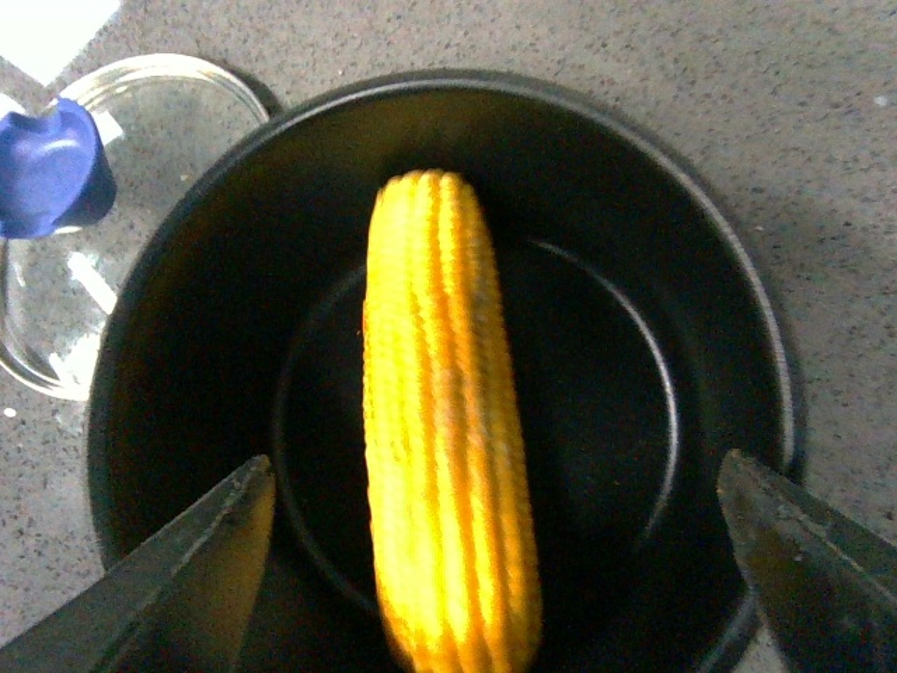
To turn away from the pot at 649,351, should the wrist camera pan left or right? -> left
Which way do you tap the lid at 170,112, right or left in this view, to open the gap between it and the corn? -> left
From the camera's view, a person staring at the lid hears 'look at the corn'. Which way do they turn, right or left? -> right
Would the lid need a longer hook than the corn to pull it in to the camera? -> yes
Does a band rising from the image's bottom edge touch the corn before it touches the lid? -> yes
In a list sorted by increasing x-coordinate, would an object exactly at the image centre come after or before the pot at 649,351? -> before
